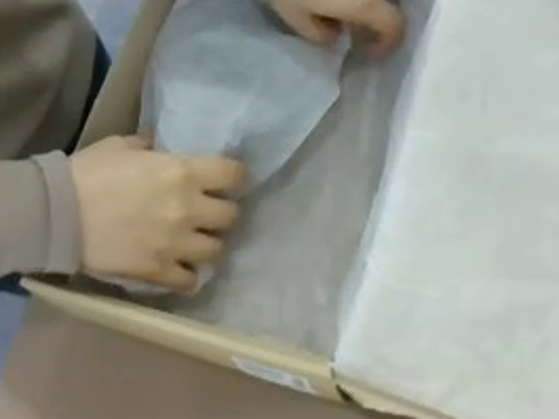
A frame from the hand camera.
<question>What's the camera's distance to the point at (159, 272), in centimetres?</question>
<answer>48.3 cm</answer>
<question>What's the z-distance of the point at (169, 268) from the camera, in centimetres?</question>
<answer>48.7 cm</answer>
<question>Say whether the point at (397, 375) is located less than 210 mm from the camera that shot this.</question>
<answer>no</answer>
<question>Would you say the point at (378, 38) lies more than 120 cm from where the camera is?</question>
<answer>no</answer>
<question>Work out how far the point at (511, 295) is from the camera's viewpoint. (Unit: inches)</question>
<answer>18.1 in</answer>
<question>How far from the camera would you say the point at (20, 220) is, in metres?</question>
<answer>0.443 m</answer>
